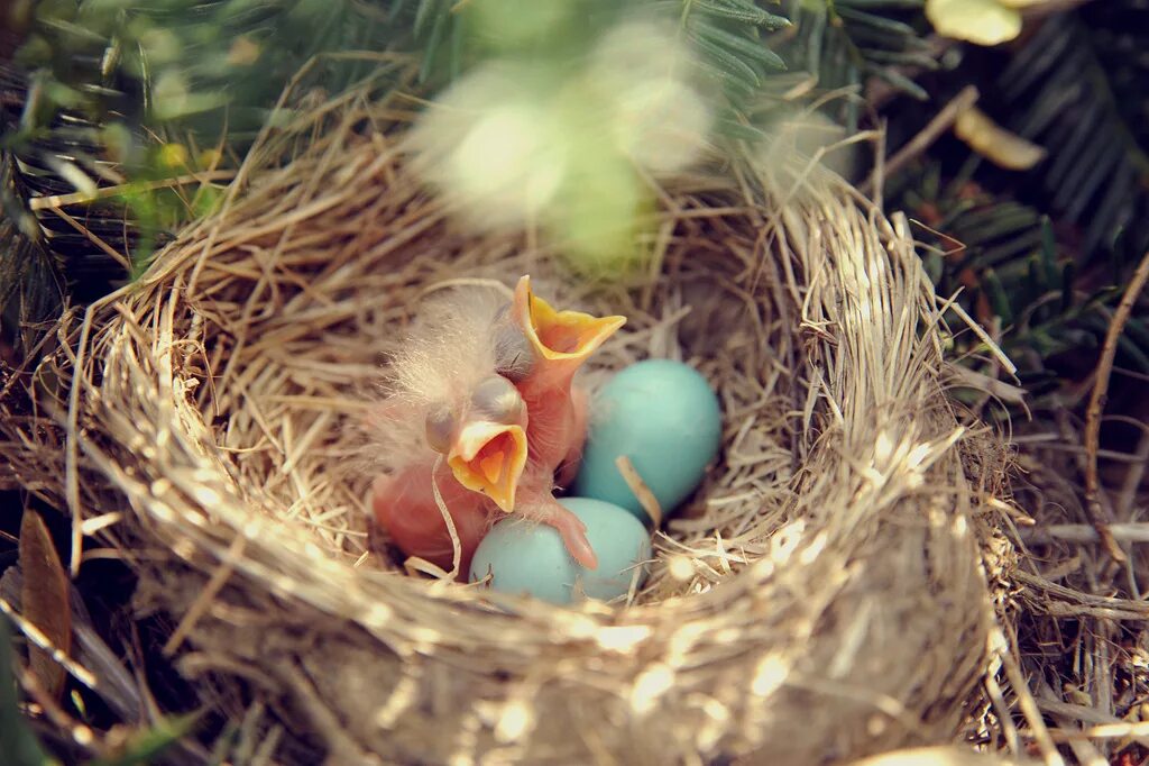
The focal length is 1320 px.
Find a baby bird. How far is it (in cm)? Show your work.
Pixel: (485, 422)
Endpoints: (430, 561), (529, 280)
Span in pixels = √((529 - 430)² + (561 - 280)²) = 298 px
Actual span ≈ 5.0 cm
Distance = focal length × actual span / span in pixels = 1320 × 5.0 / 298 = 22.1 cm
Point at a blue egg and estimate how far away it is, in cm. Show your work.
Pixel: (552, 562)
Endpoints: (471, 564), (649, 545)
Span in pixels = √((649 - 471)² + (564 - 545)²) = 179 px
Actual span ≈ 2.9 cm
Distance = focal length × actual span / span in pixels = 1320 × 2.9 / 179 = 21.4 cm
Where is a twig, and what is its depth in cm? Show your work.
Pixel: (205, 595)
Endpoints: (164, 656), (245, 537)
Span in pixels = √((245 - 164)² + (656 - 537)²) = 144 px
Actual span ≈ 1.9 cm
Distance = focal length × actual span / span in pixels = 1320 × 1.9 / 144 = 17.4 cm
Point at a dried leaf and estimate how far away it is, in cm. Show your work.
Pixel: (45, 601)
Endpoints: (31, 511), (56, 695)
Span in pixels = √((56 - 31)² + (695 - 511)²) = 186 px
Actual span ≈ 2.7 cm
Distance = focal length × actual span / span in pixels = 1320 × 2.7 / 186 = 19.2 cm
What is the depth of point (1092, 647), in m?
0.212
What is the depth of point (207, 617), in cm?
18.2
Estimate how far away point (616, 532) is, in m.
0.219
